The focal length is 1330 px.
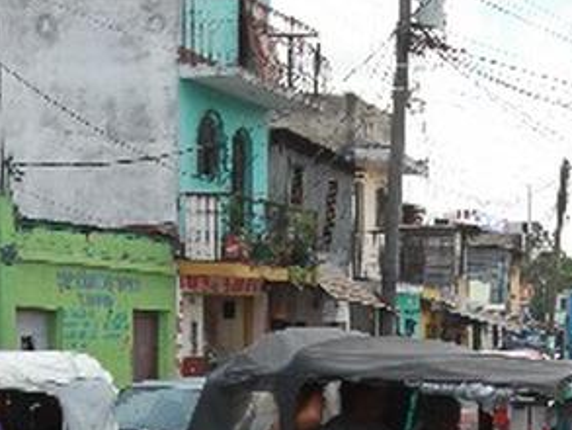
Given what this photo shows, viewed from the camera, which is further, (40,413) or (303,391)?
(40,413)

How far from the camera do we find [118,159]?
2582 cm

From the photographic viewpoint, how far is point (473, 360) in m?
6.58

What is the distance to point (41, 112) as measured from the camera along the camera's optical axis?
2631 cm

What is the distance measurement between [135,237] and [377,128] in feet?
56.6

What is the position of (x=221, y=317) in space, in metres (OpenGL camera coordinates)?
(-1.35, -2.15, -28.12)

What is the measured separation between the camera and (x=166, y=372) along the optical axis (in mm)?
25261

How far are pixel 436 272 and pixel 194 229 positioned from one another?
22812 millimetres

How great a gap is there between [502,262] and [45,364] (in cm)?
5503

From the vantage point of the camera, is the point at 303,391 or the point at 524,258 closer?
the point at 303,391

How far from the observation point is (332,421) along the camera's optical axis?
727 centimetres

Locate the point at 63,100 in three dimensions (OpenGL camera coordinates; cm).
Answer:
(-425, 218, -2619)

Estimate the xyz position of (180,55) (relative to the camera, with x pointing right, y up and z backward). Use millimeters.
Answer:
(-1943, 2945, -25187)

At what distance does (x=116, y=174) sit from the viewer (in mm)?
25916

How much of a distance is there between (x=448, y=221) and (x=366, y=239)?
13.2 m

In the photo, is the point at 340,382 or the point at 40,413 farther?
the point at 40,413

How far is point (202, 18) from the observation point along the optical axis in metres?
25.8

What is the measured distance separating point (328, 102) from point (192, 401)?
25.7 metres

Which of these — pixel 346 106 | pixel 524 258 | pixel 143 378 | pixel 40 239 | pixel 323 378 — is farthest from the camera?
pixel 524 258

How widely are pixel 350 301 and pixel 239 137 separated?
15.5 feet

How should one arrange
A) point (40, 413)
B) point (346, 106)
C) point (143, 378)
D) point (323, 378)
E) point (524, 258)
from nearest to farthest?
point (323, 378), point (40, 413), point (143, 378), point (346, 106), point (524, 258)

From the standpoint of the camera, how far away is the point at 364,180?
3713 cm

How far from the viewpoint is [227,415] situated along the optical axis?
7326mm
